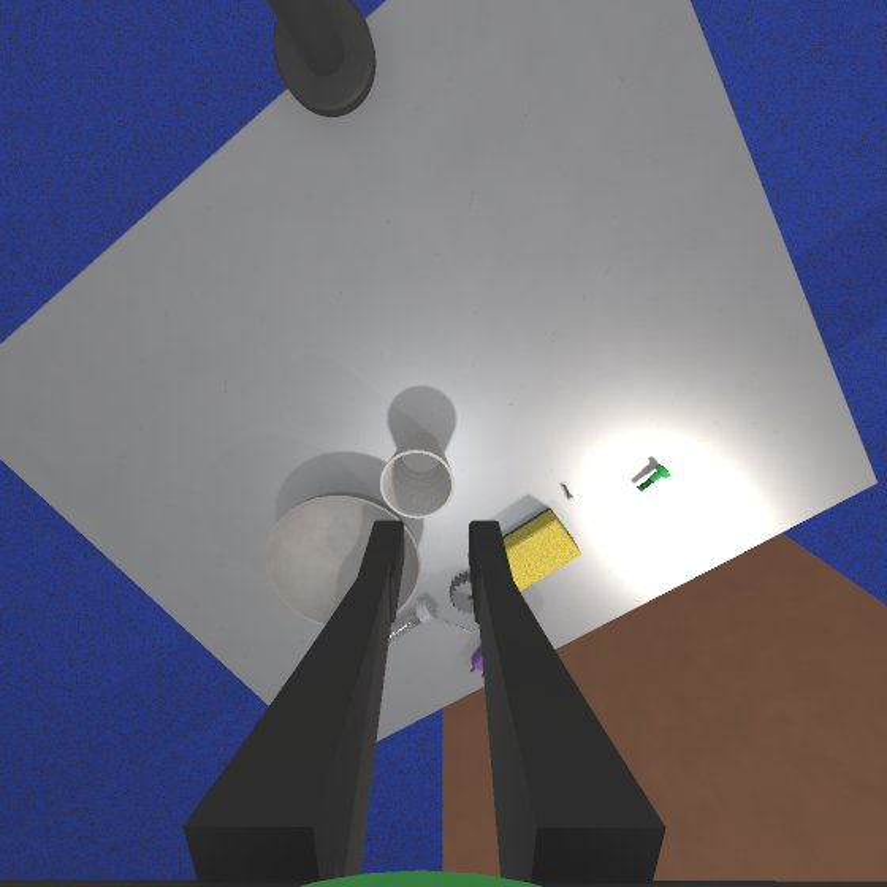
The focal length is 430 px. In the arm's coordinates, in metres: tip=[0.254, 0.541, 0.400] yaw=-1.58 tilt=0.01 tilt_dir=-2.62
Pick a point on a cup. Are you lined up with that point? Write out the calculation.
Cup: at (417, 477)
Where the gripper would land: (439, 357)
Gap right in the picture ≈ -0.026 m
Gap up in the picture ≈ -0.141 m
Picture right, in the arm's axes = (cos(yaw), sin(yaw)) = (cos(-1.58), sin(-1.58)) = (-0.009, -1.000)
Picture up, in the arm's axes = (-sin(yaw), cos(yaw)) = (1.000, -0.009)
Move = gap right · picture right + gap up · picture up = -0.026 · (-0.009, -1.000) + (-0.141) · (1.000, -0.009) = (-0.141, 0.027) m
New position = tip + move = (0.254, 0.541) + (-0.141, 0.027) = (0.113, 0.568) m
Length of the move = √((-0.141)² + 0.027²) = 0.144 m
Lined up (within 0.02 m)? 0.144 ≥ 0.02, so no
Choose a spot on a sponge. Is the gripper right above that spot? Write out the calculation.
Sponge: at (539, 548)
Where the gripper would land: (439, 357)
Gap right in the picture ≈ 0.125 m
Gap up in the picture ≈ -0.229 m
Picture right, in the arm's axes = (cos(yaw), sin(yaw)) = (cos(-1.58), sin(-1.58)) = (-0.009, -1.000)
Picture up, in the arm's axes = (-sin(yaw), cos(yaw)) = (1.000, -0.009)
Move = gap right · picture right + gap up · picture up = 0.125 · (-0.009, -1.000) + (-0.229) · (1.000, -0.009) = (-0.230, -0.123) m
New position = tip + move = (0.254, 0.541) + (-0.230, -0.123) = (0.024, 0.418) m
Length of the move = √((-0.230)² + (-0.123)²) = 0.261 m
Lined up (within 0.02 m)? 0.261 ≥ 0.02, so no
